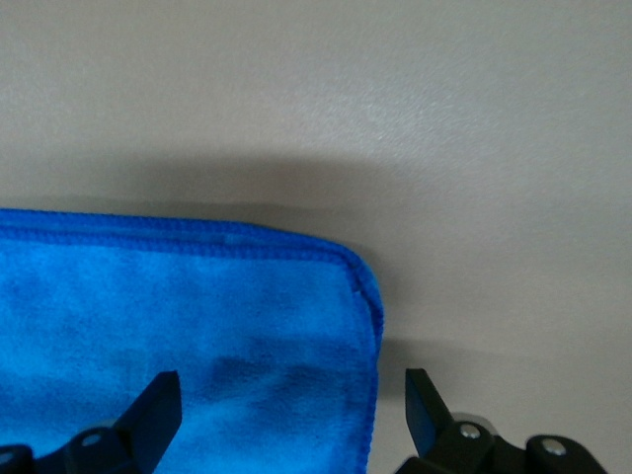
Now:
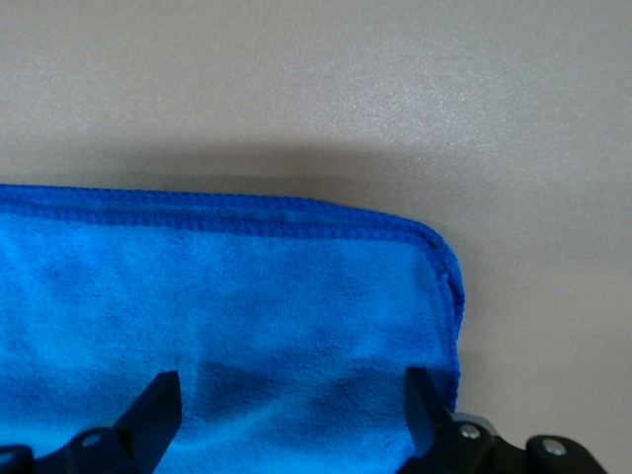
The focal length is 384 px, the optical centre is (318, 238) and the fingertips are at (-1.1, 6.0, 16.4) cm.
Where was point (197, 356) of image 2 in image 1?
[146, 365]
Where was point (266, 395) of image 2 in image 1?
[207, 399]
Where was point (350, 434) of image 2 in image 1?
[284, 434]
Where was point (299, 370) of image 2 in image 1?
[237, 376]
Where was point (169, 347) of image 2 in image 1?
[121, 356]
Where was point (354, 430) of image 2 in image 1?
[288, 431]
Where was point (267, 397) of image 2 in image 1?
[208, 401]
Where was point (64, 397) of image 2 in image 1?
[21, 403]
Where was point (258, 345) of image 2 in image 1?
[201, 353]
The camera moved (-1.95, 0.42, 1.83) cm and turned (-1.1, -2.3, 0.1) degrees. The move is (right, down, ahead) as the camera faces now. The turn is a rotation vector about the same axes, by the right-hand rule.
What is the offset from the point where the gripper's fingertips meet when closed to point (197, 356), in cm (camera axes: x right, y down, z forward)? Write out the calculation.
Same point in image 1: (146, 365)
Lens distortion: small
Corrected for the turn = (146, 365) rotated by (1.1, 2.3, -0.1) degrees = (165, 355)
Shift in x = 165 - 197 = -32 px
Pixels from centre = 165 - 318 = -153 px
Depth = (focal length * move right - pixels from centre * move ahead) / shift = (384 * (-1.95) - (-153) * 1.83) / (-32) = (-748.8 - (-279.99)) / (-32) = -468.81 / (-32) = 14.7 cm
Right of the camera = (x - centre x) * depth / focal length = (197 - 318) * 14.7 / 384 = -4.6 cm
Down from the camera = (y - centre y) * depth / focal length = (356 - 238) * 14.7 / 384 = 4.5 cm
From the fingertips = (right, down, depth) - fingertips = (-4.6, 4.5, 14.7) - (-1.1, 6.0, 16.4) = (-3.5, -1.5, -1.7) cm
Is that point where the fingertips would close? maybe
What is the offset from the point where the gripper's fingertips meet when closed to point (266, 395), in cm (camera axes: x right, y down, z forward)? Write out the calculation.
Same point in image 1: (207, 399)
Lens distortion: small
Corrected for the turn = (207, 399) rotated by (1.1, 2.3, -0.1) degrees = (225, 389)
Shift in x = 225 - 266 = -41 px
Pixels from centre = 225 - 318 = -93 px
Depth = (focal length * move right - pixels from centre * move ahead) / shift = (384 * (-1.95) - (-93) * 1.83) / (-41) = (-748.8 - (-170.19)) / (-41) = -578.61 / (-41) = 14.1 cm
Right of the camera = (x - centre x) * depth / focal length = (266 - 318) * 14.1 / 384 = -1.9 cm
Down from the camera = (y - centre y) * depth / focal length = (395 - 238) * 14.1 / 384 = 5.8 cm
From the fingertips = (right, down, depth) - fingertips = (-1.9, 5.8, 14.1) - (-1.1, 6.0, 16.4) = (-0.8, -0.2, -2.3) cm
Is that point where the fingertips would close? yes
